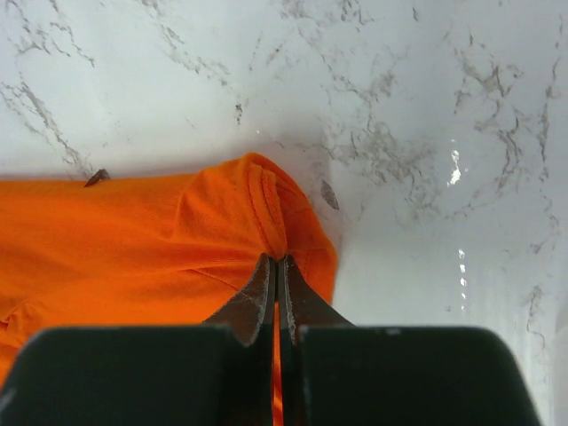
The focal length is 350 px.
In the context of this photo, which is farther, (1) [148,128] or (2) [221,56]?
(1) [148,128]

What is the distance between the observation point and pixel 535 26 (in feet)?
0.369

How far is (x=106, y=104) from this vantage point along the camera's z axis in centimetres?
18.0

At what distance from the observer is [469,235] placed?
139 mm

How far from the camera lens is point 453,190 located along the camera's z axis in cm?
13.6

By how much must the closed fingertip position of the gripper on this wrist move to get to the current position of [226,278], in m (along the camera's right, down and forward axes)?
(-0.026, 0.012, 0.028)

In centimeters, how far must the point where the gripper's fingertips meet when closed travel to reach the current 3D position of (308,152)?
5.0

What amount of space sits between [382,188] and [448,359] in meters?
0.120

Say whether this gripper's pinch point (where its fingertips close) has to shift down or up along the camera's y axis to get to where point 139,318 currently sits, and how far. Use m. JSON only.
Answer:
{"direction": "down", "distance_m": 0.041}

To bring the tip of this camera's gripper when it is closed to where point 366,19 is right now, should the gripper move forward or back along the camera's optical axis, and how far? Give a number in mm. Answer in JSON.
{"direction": "back", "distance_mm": 21}

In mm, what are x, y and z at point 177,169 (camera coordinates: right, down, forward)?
(-54, -23, 178)

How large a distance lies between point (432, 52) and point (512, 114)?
0.036 meters

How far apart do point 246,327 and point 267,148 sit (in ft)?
0.324

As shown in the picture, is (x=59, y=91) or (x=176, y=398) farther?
(x=59, y=91)

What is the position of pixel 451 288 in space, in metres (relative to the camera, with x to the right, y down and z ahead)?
(0.073, 0.032, 0.149)

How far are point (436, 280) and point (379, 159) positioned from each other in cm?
5.8

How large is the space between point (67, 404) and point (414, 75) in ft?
0.453

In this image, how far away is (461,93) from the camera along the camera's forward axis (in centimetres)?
12.5

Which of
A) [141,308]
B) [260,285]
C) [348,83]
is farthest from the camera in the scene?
[141,308]

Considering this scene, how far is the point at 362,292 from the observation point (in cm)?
16.4

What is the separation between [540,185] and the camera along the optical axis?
12.6 cm

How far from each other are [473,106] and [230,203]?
0.343 feet

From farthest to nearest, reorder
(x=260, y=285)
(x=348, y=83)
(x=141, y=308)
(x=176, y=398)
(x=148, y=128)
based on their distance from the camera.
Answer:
(x=141, y=308)
(x=148, y=128)
(x=348, y=83)
(x=260, y=285)
(x=176, y=398)

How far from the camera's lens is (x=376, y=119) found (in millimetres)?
138

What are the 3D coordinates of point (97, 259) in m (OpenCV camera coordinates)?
(-0.109, 0.027, 0.202)

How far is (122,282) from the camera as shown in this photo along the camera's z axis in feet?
0.656
